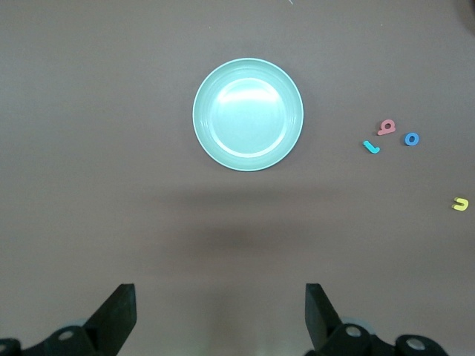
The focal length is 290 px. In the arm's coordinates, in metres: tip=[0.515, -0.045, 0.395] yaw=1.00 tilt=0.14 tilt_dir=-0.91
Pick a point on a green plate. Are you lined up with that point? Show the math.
Green plate: at (248, 107)
Spot straight below the gripper: (243, 169)
Gap right in the picture ≈ 0.009 m
Gap up in the picture ≈ 0.112 m
Picture right, in the arm's axes = (cos(yaw), sin(yaw)) = (cos(1.00), sin(1.00)) = (0.540, 0.841)
Picture up, in the arm's axes = (-sin(yaw), cos(yaw)) = (-0.841, 0.540)
Move = gap right × picture right + gap up × picture up = 0.009 × (0.540, 0.841) + 0.112 × (-0.841, 0.540) = (-0.089, 0.068) m
New position = tip + move = (0.515, -0.045) + (-0.089, 0.068) = (0.426, 0.023) m
Distance to move = √((-0.089)² + 0.068²) = 0.112 m
Lined up (within 0.02 m)? 0.112 ≥ 0.02, so no
